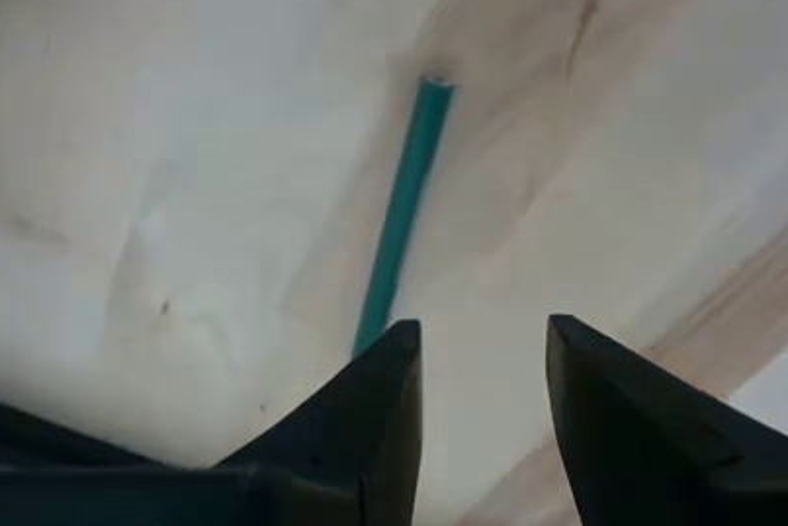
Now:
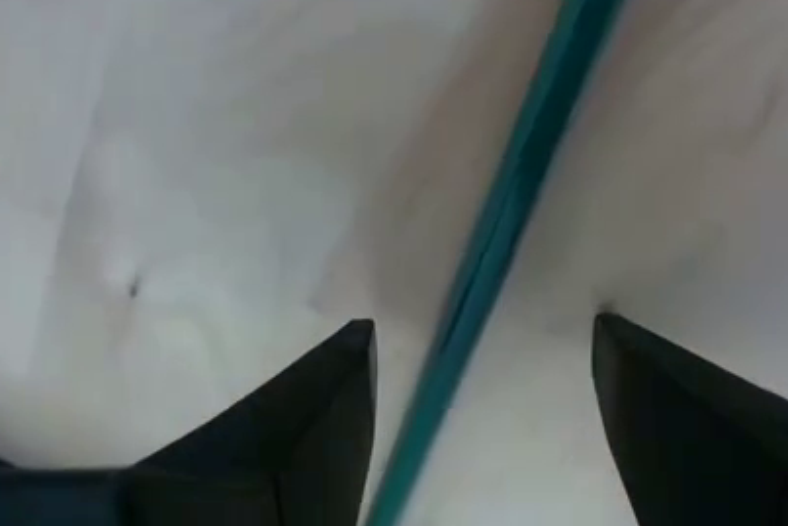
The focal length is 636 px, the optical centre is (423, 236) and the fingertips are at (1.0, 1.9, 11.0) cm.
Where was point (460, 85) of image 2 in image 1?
[354, 188]
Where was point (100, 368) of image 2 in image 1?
[141, 360]
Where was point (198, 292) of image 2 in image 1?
[207, 305]
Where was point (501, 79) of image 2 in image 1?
[376, 185]
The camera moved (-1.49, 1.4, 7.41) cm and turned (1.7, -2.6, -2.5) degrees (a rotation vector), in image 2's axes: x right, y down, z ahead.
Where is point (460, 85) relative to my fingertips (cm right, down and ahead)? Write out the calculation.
Same point in image 1: (354, 188)
Lens distortion: small
Corrected for the turn = (354, 188) rotated by (-1.7, 2.6, 2.5) degrees = (385, 205)
Disparity in y = 205 - 85 = 120 px
Pixels from centre = 205 - 236 = -31 px
Depth = (focal length * move down - pixels from centre * move ahead) / disparity = (636 * 1.4 - (-31) * 7.41) / 120 = (890.4 - (-229.71)) / 120 = 1120.11 / 120 = 9.3 cm
Right of the camera = (x - centre x) * depth / focal length = (460 - 423) * 9.3 / 636 = 0.5 cm
Down from the camera = (y - centre y) * depth / focal length = (85 - 236) * 9.3 / 636 = -2.2 cm
From the fingertips = (right, down, depth) - fingertips = (0.5, -2.2, 9.3) - (1.0, 1.9, 11.0) = (-0.5, -4.1, -1.7) cm
Is that point where the fingertips would close? no
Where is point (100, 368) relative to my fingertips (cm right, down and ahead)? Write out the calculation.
Same point in image 1: (141, 360)
Lens distortion: small
Corrected for the turn = (141, 360) rotated by (-1.7, 2.6, 2.5) degrees = (168, 365)
Disparity in x = 168 - 100 = 68 px
Pixels from centre = 168 - 423 = -255 px
Depth = (focal length * move right - pixels from centre * move ahead) / disparity = (636 * (-1.49) - (-255) * 7.41) / 68 = (-947.64 - (-1889.55)) / 68 = 941.91 / 68 = 13.9 cm
Right of the camera = (x - centre x) * depth / focal length = (100 - 423) * 13.9 / 636 = -7.1 cm
Down from the camera = (y - centre y) * depth / focal length = (368 - 236) * 13.9 / 636 = 2.9 cm
From the fingertips = (right, down, depth) - fingertips = (-7.1, 2.9, 13.9) - (1.0, 1.9, 11.0) = (-8.1, 1.0, 2.9) cm
Is that point where the fingertips would close? no
